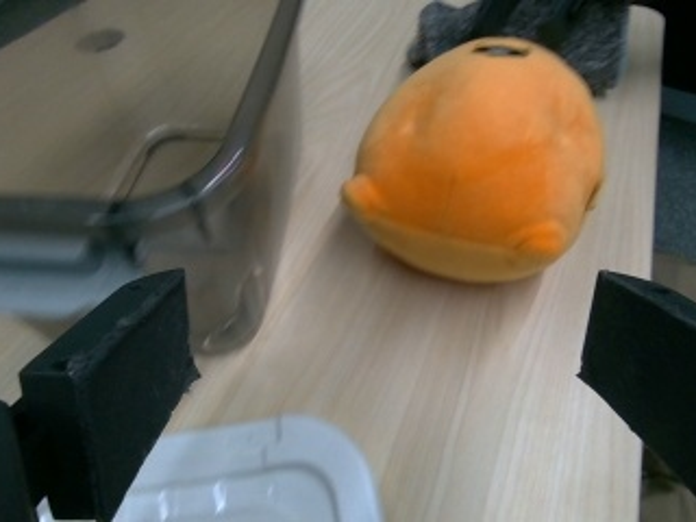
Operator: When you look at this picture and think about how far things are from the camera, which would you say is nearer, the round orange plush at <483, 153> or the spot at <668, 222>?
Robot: the round orange plush at <483, 153>
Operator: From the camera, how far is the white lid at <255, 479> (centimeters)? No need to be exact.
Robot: 21 centimeters
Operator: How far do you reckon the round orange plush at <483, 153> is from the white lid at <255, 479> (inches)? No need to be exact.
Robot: 7 inches
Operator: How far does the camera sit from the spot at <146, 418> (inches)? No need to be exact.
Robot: 3 inches
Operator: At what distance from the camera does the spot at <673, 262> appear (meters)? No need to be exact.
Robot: 0.41 meters
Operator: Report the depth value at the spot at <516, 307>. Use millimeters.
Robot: 264 millimeters
